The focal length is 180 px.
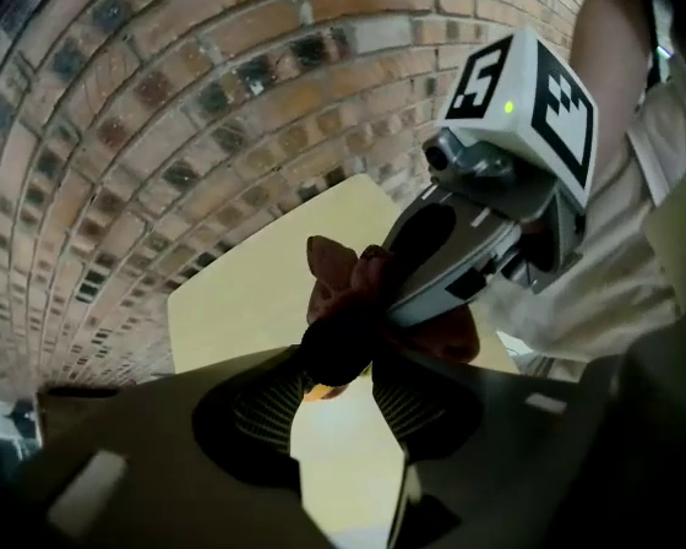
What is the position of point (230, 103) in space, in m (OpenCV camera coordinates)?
(-0.147, -0.225, 0.161)

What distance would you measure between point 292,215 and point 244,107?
22.9 centimetres

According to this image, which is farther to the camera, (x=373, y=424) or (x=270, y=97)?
(x=373, y=424)

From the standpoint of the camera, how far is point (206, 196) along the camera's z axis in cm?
25.6

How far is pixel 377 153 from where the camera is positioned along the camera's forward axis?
36.8 centimetres

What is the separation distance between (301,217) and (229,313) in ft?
0.817

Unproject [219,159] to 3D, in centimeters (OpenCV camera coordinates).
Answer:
(-19.0, -17.5, 22.0)

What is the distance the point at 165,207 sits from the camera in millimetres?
223

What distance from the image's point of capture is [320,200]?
1.239 ft

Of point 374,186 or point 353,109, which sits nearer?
point 353,109

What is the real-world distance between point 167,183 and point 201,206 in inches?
2.91

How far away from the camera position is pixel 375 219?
0.337 metres

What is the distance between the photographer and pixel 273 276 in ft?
1.121

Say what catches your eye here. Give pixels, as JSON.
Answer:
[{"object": "bottle", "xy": [328, 341]}]

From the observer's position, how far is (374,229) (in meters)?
0.331

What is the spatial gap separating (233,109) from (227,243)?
275mm

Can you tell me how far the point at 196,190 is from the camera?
0.237m

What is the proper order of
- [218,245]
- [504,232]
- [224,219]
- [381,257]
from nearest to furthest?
1. [504,232]
2. [381,257]
3. [224,219]
4. [218,245]
